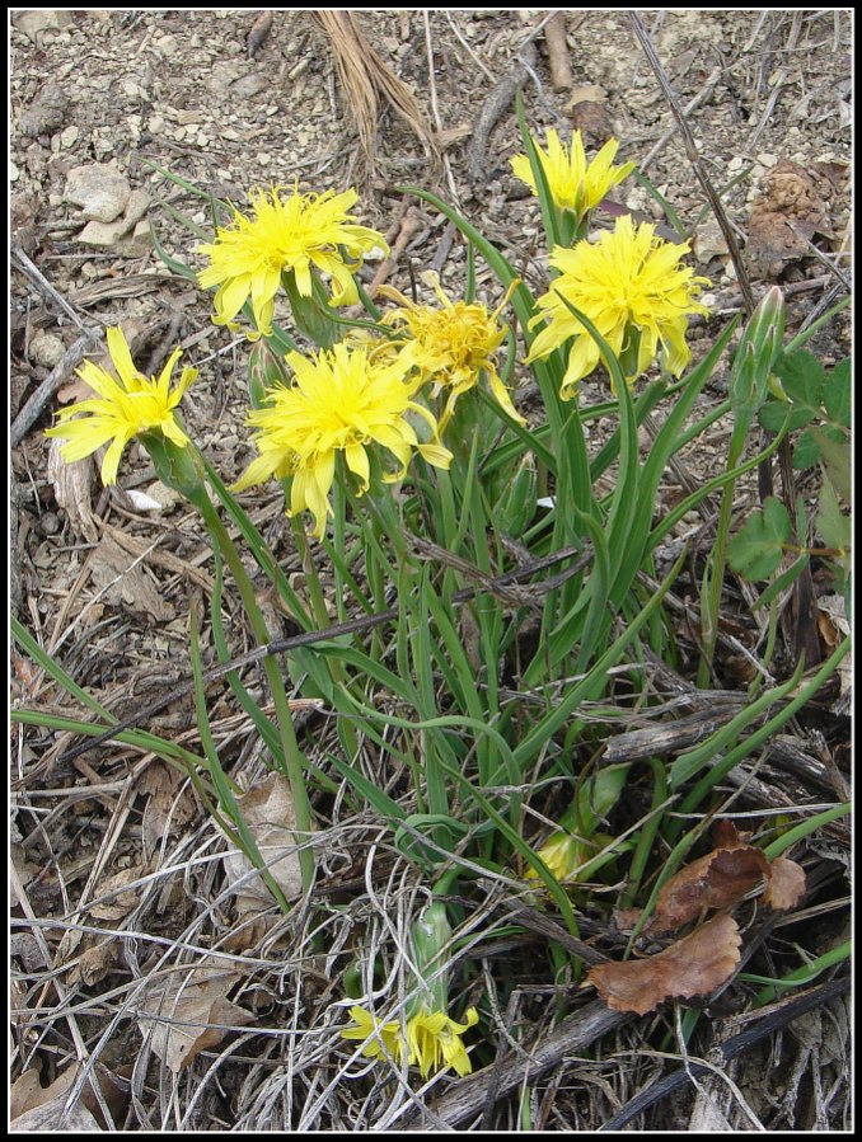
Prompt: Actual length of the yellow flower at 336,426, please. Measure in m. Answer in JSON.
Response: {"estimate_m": 0.044}

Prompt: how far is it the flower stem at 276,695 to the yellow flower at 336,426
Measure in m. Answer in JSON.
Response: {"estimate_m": 0.068}

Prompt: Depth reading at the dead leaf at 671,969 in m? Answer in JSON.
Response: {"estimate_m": 0.331}

